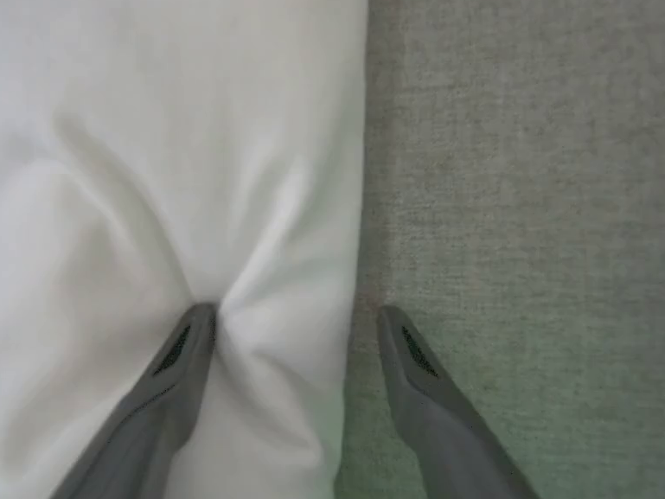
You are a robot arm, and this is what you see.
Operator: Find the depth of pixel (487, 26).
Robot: Approx. 11.4cm
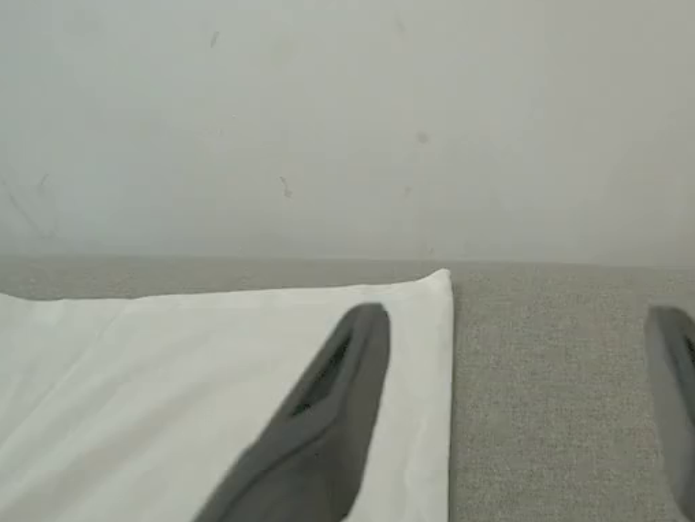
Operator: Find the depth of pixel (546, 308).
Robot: Approx. 39.6cm
